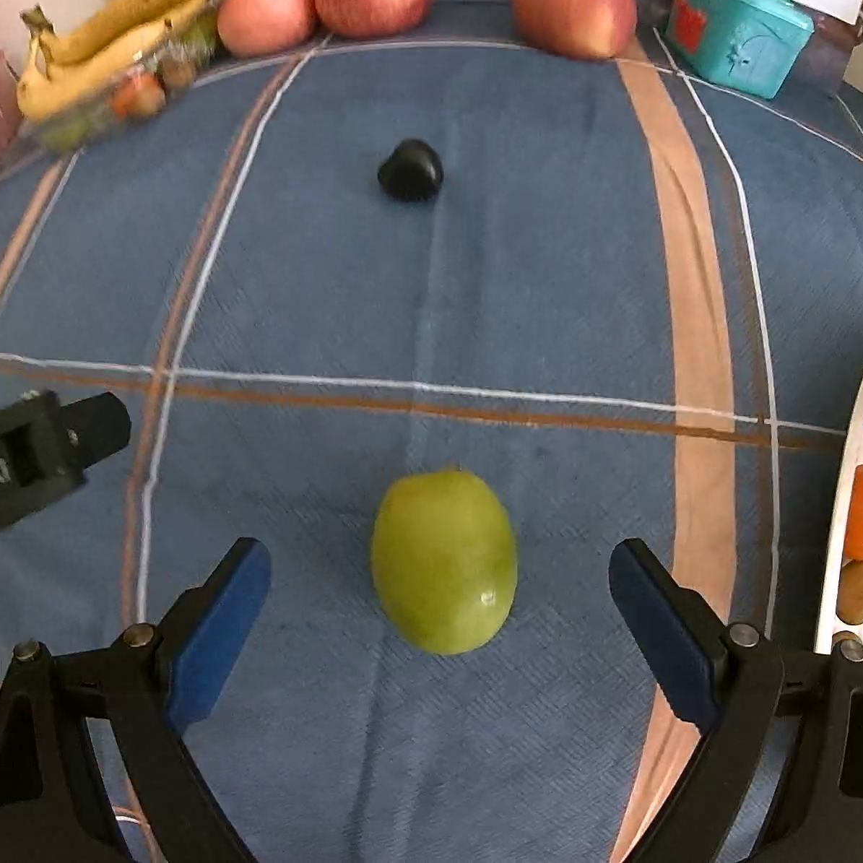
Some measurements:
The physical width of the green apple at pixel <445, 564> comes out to four centimetres.
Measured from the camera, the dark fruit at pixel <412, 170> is fifteen centimetres away.
